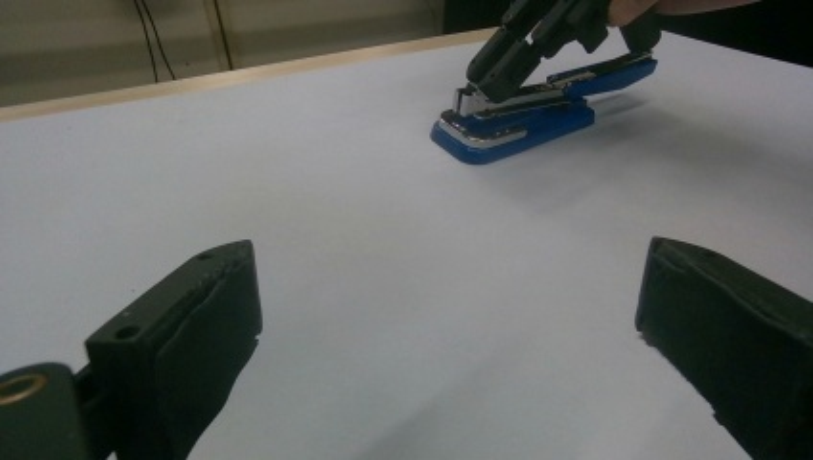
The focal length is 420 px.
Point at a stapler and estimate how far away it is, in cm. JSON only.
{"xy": [507, 115], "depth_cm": 29.4}
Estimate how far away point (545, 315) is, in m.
0.19
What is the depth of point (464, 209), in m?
0.25
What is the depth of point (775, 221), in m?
0.25
